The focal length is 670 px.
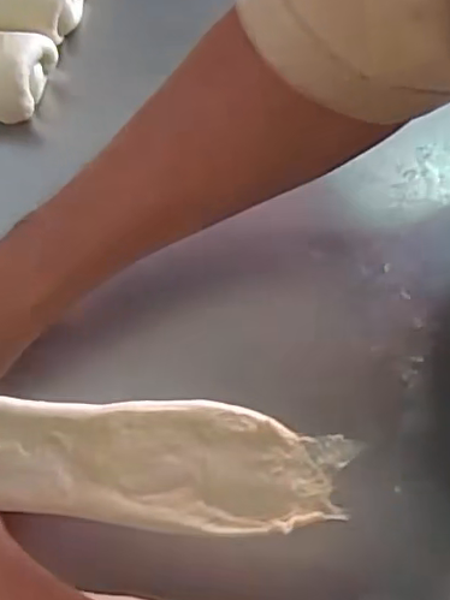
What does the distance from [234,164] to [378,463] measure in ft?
0.680

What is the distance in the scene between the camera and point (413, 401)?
405 mm

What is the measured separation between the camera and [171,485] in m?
0.382

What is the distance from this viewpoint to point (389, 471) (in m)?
0.397

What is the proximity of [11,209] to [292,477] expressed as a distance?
9.70 inches

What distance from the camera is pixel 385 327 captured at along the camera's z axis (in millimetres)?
415

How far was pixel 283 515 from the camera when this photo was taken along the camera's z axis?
15.15 inches

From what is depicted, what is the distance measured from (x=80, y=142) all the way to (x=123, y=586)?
320mm

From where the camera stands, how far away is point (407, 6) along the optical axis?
224 millimetres

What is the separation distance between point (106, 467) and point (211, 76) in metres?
0.226

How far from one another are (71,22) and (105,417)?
25.3cm

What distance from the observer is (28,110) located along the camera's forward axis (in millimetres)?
404

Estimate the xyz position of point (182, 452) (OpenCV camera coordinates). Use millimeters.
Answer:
(-25, 86, 383)

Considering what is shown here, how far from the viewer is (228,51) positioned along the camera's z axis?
0.266 meters

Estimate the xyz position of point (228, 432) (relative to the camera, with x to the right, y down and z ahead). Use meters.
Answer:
(0.001, 0.075, 0.388)

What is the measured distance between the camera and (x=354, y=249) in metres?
0.428

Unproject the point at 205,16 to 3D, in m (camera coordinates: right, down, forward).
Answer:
(-0.015, -0.197, 0.463)
